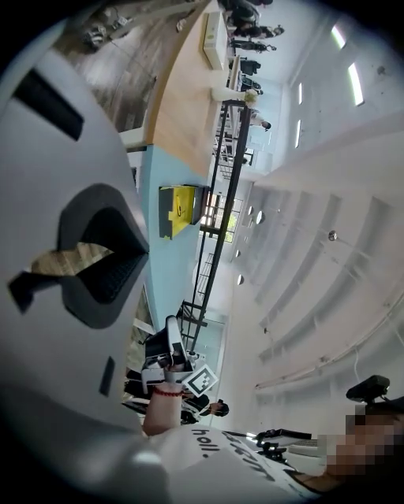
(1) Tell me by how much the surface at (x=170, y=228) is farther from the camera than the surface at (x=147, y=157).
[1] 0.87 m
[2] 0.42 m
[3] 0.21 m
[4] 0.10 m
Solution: 3
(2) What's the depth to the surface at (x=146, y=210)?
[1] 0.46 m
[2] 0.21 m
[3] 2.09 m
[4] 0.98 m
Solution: 1
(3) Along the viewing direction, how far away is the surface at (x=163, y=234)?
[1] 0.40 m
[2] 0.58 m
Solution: 2
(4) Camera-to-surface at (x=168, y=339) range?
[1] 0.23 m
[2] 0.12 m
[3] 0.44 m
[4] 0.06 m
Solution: 1
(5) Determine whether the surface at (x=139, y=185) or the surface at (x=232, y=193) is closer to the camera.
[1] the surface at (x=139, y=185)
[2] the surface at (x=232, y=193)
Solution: 1
